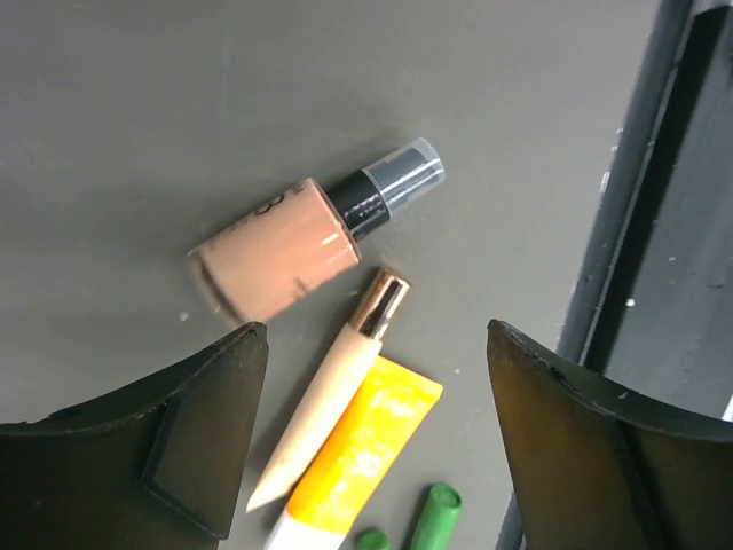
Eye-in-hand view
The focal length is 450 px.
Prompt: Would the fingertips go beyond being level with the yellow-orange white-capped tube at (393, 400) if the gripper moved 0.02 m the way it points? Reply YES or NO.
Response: YES

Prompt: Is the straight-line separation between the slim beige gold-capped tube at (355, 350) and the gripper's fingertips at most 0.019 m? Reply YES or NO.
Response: NO

